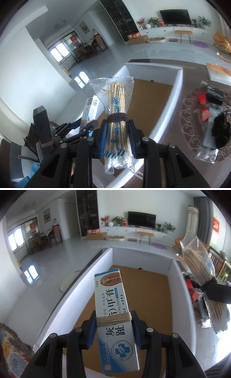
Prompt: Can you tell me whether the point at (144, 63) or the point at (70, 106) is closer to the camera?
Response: Comparing the point at (144, 63) and the point at (70, 106), the smaller distance from the camera belongs to the point at (144, 63).

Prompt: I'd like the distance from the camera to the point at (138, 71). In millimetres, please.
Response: From where the picture was taken, the point at (138, 71) is about 395 mm away.

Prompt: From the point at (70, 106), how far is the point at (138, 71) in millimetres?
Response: In the real scene, the point at (70, 106) and the point at (138, 71) are separated by 2109 mm, point to point.

